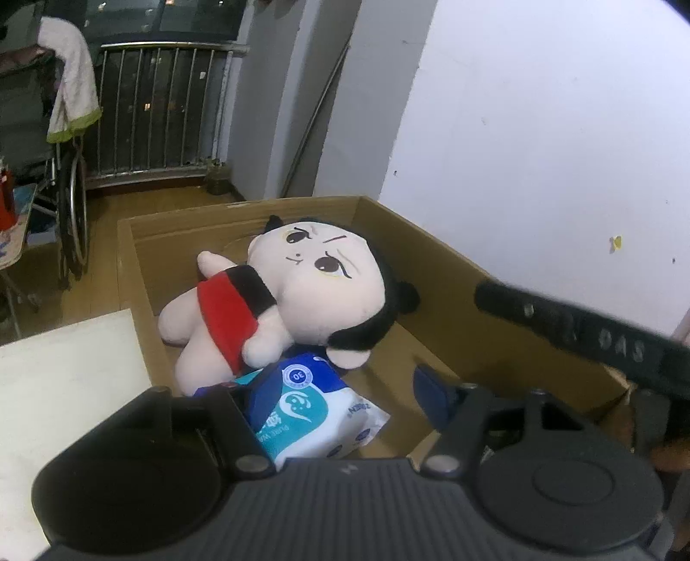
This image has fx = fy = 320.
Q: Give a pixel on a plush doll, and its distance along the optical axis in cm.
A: (302,285), 25.7cm
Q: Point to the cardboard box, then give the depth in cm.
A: (452,275), 32.6cm
